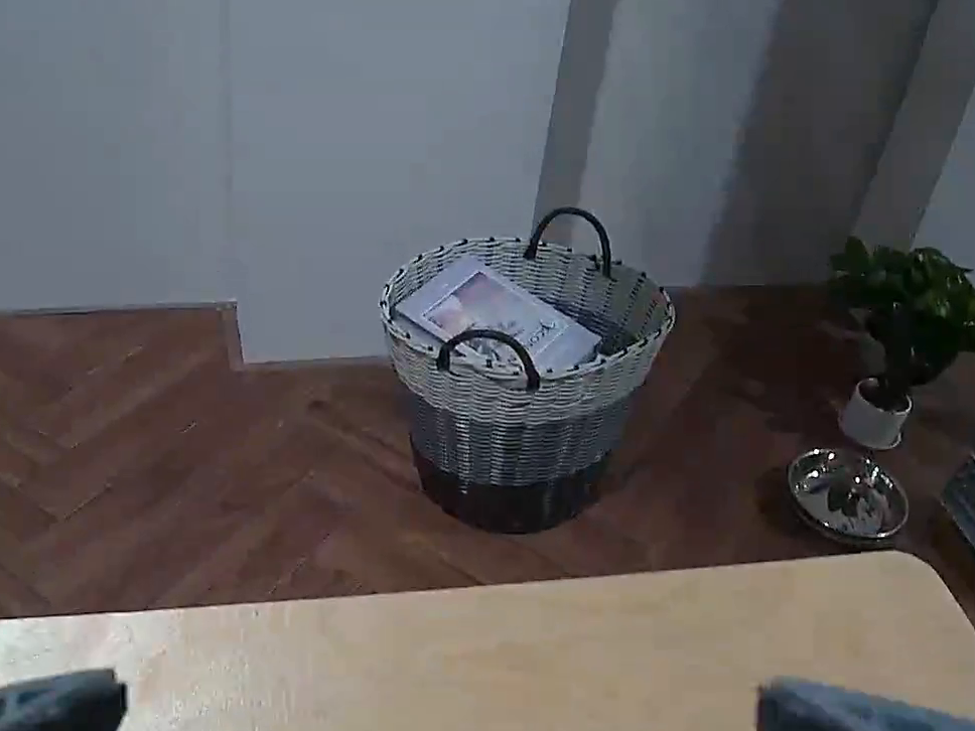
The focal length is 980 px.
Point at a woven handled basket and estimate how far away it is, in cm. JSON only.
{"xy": [516, 441], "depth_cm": 131.4}
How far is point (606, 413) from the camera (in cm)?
134.6
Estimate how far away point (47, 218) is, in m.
1.666
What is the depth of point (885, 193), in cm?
190.9
